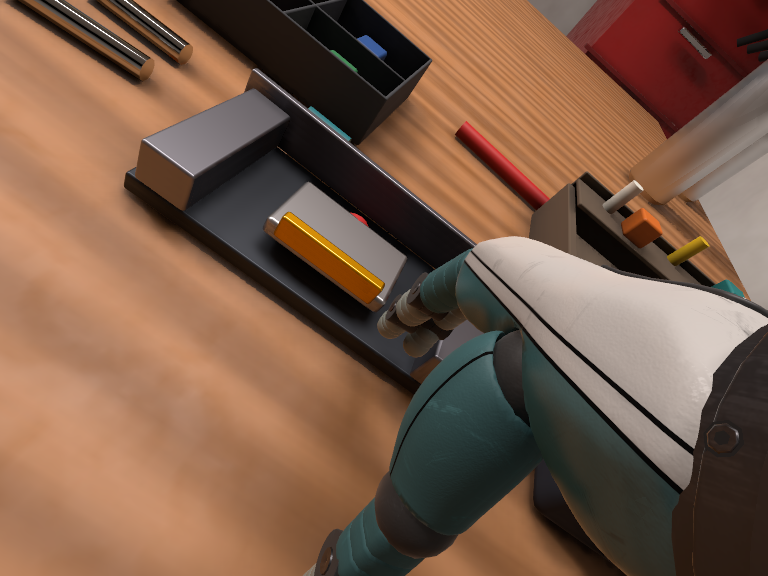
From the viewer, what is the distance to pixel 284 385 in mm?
211

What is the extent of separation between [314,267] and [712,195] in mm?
2267

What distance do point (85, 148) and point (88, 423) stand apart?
0.15 metres

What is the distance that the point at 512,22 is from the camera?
116.9 centimetres

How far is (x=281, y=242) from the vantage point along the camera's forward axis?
0.23 m

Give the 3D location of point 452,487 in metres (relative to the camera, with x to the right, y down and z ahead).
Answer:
(0.015, 0.042, 0.090)

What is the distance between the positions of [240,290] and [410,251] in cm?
12.9

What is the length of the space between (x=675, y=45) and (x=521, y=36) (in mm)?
1620

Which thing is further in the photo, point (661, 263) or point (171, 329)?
point (661, 263)

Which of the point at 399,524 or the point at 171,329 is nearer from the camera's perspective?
the point at 399,524

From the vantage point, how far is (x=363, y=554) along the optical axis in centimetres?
10.7

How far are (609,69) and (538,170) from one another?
2.20 m

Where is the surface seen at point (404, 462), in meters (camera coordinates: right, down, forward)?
(0.005, 0.040, 0.097)

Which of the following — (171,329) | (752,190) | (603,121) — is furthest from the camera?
(752,190)

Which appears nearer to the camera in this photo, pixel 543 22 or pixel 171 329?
pixel 171 329

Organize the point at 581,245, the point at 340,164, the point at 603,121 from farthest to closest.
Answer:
the point at 603,121
the point at 581,245
the point at 340,164

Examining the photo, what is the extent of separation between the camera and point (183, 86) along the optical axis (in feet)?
0.96

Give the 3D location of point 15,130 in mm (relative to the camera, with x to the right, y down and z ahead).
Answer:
(-183, -78, 209)

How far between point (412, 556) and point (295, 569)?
0.09 meters

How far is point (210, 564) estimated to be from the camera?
15.6 centimetres

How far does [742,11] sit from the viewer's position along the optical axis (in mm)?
1998

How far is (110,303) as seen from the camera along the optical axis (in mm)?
188

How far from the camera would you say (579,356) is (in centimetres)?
6.8
